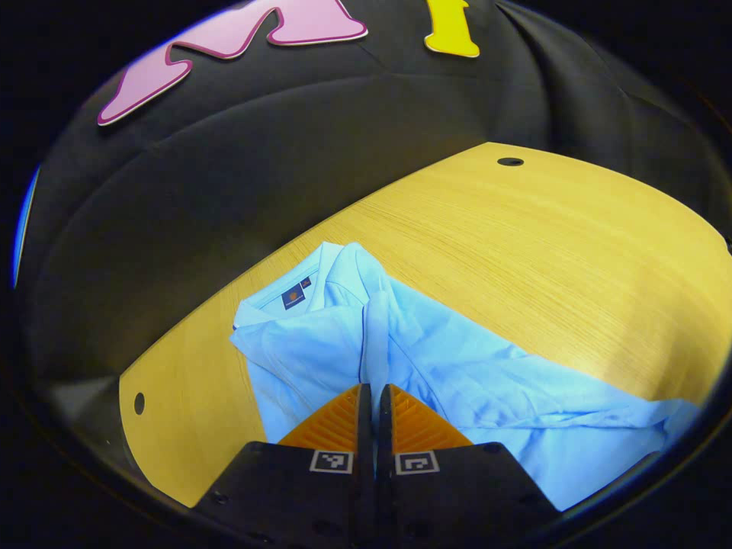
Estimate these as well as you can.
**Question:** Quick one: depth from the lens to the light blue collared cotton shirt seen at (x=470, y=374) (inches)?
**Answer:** 5.6

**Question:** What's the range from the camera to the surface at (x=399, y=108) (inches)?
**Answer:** 11.9

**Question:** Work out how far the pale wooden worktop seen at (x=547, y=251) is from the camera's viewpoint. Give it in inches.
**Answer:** 7.7

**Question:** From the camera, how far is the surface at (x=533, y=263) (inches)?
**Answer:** 7.6

